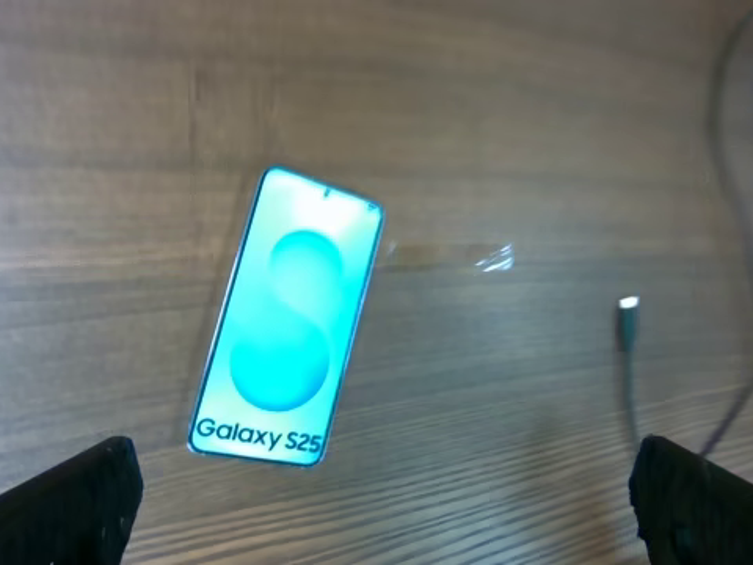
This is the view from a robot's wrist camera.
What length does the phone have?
Approx. 14.5 cm.

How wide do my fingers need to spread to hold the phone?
Approx. 6.9 cm.

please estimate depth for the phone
Approx. 26.1 cm.

